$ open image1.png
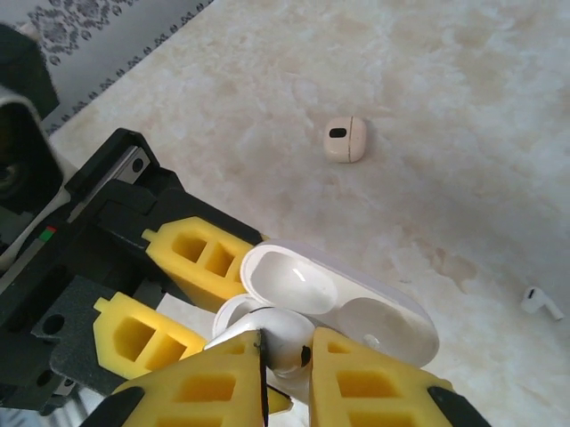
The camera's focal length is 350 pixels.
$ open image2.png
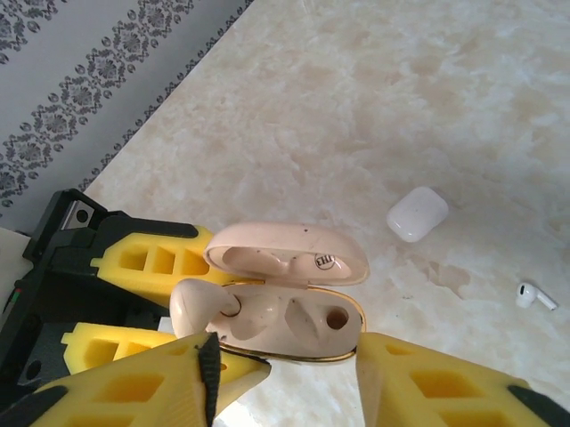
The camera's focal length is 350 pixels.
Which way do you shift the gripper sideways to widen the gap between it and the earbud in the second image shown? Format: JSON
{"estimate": "left"}
